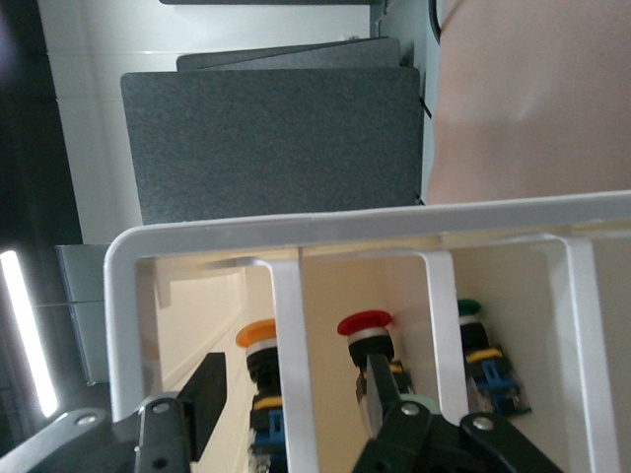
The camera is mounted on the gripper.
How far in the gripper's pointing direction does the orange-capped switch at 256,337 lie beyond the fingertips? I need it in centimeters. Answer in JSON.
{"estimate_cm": 6.0}

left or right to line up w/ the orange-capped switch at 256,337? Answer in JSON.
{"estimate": "left"}

